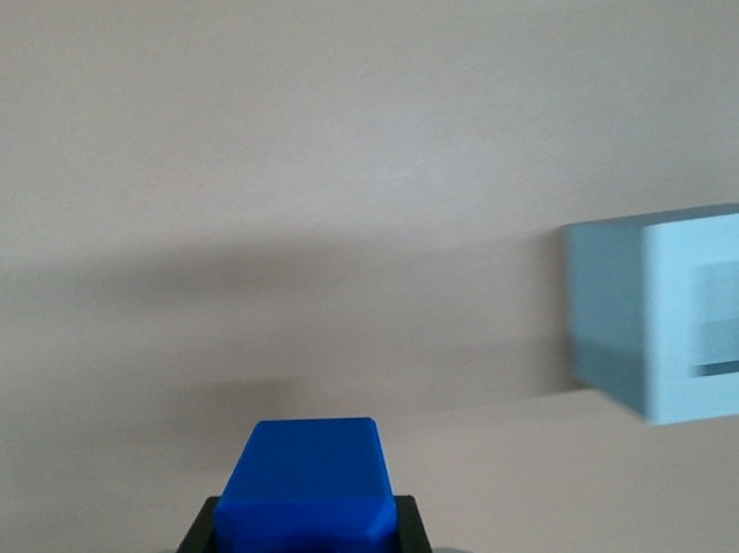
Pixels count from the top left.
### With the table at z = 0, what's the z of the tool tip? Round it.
16 centimeters

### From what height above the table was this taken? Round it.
30 centimeters

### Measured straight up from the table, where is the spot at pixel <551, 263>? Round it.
0 centimeters

